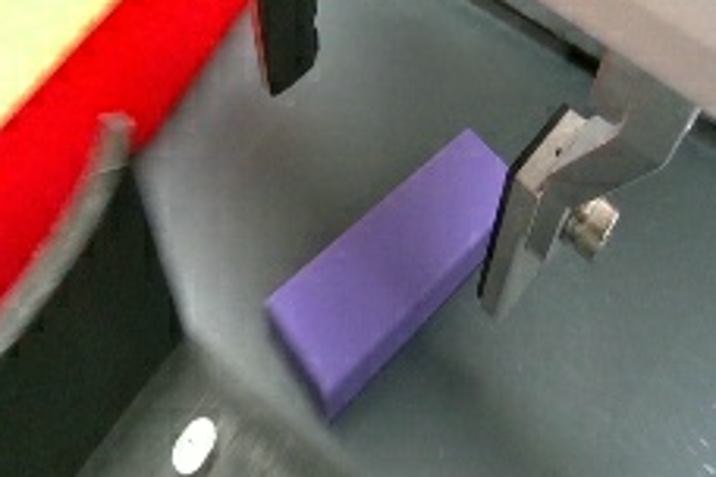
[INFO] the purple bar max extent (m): 0.10
